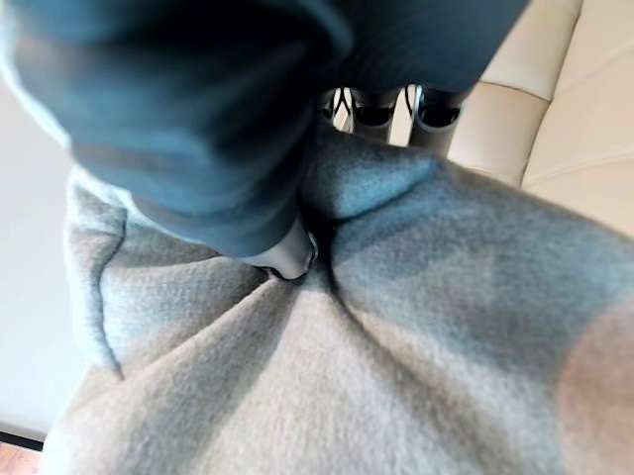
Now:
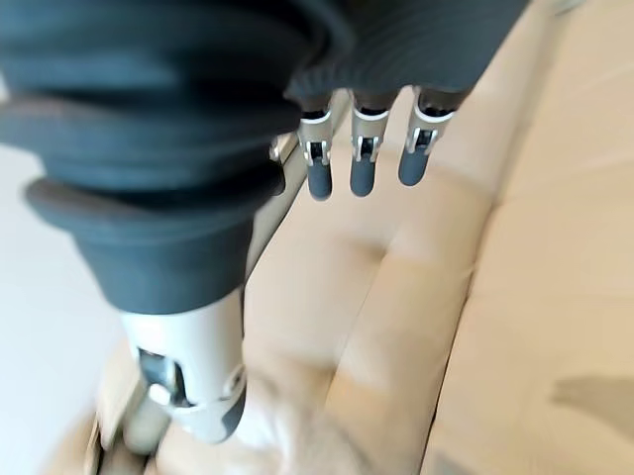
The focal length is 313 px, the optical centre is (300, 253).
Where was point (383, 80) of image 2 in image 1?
on the gripper
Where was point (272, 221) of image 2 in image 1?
hidden
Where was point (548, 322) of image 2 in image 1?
[565, 195]
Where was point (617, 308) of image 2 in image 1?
[614, 174]
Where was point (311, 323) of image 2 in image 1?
hidden
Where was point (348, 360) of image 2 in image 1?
hidden
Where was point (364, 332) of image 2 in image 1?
hidden
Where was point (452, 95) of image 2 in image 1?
on the gripper
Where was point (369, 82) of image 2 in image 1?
on the gripper
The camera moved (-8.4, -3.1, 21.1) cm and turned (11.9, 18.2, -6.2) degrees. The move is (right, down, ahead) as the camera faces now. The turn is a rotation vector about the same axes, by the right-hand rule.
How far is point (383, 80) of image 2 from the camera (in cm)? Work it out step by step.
Same point in image 1: it moves with the camera, so can't triangulate
Estimated depth: about 7.4 cm
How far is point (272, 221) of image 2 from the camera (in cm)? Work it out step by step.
Same point in image 1: hidden, so can't triangulate
Estimated depth: about 60.2 cm
